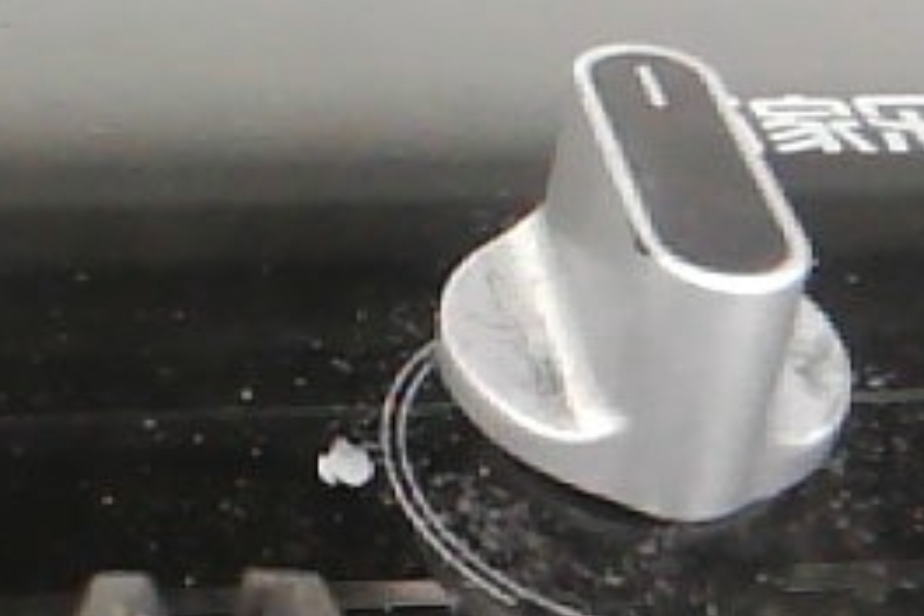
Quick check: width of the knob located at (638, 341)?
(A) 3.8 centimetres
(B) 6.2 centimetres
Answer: A
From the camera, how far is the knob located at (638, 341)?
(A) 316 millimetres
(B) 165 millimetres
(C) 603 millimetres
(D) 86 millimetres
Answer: B
